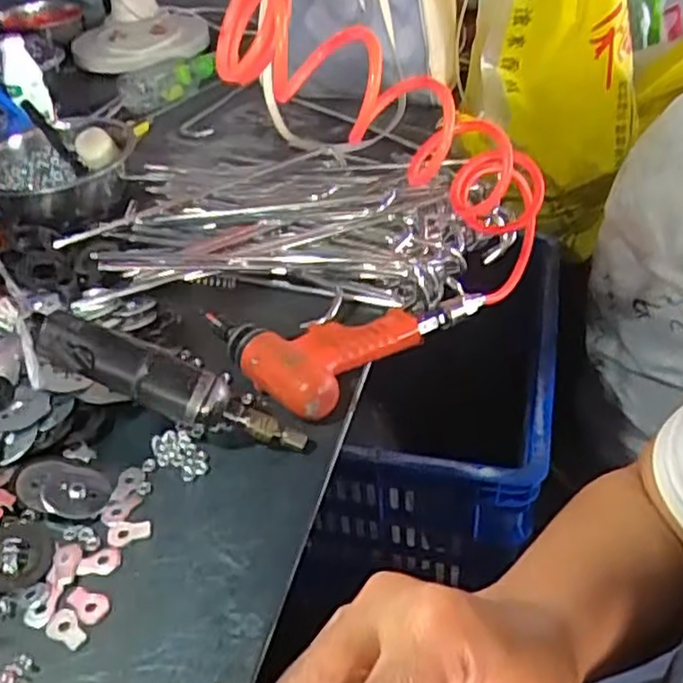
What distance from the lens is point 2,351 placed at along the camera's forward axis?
61.9 cm

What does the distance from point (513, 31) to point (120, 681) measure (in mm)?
813

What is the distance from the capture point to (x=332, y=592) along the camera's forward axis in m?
0.79

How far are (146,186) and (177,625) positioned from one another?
53.6cm

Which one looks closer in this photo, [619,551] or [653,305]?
[619,551]

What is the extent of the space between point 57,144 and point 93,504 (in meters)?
0.56

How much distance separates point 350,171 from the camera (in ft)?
2.50

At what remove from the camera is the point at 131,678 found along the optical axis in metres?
0.40

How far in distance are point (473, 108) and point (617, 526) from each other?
0.77 m

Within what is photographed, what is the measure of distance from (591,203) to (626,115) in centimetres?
13.8

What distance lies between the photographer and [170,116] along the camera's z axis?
1021mm

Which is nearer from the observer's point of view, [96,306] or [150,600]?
[150,600]

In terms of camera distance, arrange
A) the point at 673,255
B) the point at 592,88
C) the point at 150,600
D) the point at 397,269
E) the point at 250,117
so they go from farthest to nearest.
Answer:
the point at 250,117
the point at 592,88
the point at 673,255
the point at 397,269
the point at 150,600

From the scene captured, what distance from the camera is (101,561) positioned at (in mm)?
466

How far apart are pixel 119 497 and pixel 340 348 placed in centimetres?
19.9

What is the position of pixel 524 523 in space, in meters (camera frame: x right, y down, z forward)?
(0.223, 0.222, 0.869)

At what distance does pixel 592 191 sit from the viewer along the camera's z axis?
1018mm

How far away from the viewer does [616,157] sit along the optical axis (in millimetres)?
967

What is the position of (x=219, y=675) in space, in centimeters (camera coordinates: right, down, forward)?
(-6.9, 18.8, 40.3)

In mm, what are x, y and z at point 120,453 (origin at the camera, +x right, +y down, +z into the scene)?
(-164, 83, 529)

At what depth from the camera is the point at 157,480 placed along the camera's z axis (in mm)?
512

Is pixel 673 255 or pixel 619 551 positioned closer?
pixel 619 551

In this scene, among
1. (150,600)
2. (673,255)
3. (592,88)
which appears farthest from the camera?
(592,88)
